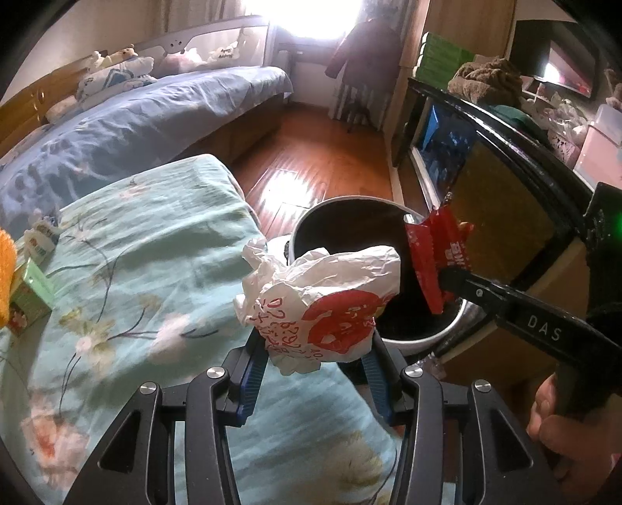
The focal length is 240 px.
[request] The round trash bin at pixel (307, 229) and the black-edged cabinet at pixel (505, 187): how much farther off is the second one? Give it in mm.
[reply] 46 millimetres
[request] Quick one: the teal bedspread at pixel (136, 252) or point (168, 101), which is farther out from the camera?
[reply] point (168, 101)
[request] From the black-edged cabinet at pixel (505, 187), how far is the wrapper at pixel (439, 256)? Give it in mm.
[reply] 315 millimetres
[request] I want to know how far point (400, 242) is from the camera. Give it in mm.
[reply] 318 millimetres
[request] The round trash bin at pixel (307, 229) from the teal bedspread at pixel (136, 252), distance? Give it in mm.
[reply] 176 millimetres
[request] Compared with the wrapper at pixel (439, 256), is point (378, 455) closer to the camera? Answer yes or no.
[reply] yes
